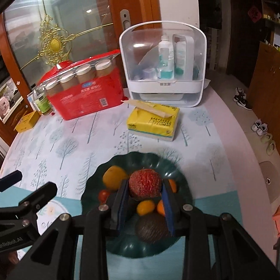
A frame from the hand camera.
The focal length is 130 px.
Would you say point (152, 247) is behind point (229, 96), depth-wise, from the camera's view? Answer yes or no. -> No
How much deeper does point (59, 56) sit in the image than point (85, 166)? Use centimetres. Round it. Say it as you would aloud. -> Eleven centimetres
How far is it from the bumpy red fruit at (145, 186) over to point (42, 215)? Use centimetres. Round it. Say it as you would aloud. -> Thirty-seven centimetres
